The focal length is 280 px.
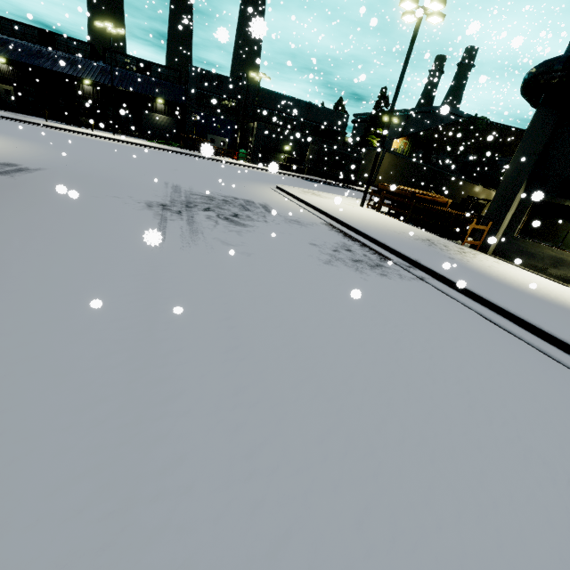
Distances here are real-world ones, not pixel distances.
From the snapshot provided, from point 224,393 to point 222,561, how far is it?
127cm

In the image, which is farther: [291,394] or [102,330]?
[102,330]

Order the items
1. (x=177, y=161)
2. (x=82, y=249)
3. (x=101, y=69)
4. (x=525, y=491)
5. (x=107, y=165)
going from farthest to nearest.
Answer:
(x=101, y=69)
(x=177, y=161)
(x=107, y=165)
(x=82, y=249)
(x=525, y=491)

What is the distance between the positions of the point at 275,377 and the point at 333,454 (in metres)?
0.98

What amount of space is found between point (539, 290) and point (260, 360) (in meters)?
8.79

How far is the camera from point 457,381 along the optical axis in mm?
3773

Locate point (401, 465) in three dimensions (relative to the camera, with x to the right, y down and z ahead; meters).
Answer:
(1.01, 1.56, 2.47)

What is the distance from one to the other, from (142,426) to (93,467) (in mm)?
402

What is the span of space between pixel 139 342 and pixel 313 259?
15.9 ft

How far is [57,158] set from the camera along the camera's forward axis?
12.8m

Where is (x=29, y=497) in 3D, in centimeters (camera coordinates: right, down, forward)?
(-157, 131, 175)

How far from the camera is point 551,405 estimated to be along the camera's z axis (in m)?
3.70

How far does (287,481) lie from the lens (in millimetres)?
2162

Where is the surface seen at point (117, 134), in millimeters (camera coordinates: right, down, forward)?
(-23213, -20873, 39406)

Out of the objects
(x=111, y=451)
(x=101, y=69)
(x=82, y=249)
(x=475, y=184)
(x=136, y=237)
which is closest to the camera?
(x=111, y=451)

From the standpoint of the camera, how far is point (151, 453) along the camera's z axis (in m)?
2.14

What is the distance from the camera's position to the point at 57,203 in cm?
708

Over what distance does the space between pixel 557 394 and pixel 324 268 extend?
4.43 metres

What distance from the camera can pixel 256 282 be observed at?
5254 mm

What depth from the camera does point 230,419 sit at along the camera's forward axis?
254cm

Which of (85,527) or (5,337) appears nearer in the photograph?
(85,527)

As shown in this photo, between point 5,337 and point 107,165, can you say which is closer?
point 5,337

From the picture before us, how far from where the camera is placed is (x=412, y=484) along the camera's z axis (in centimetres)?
234
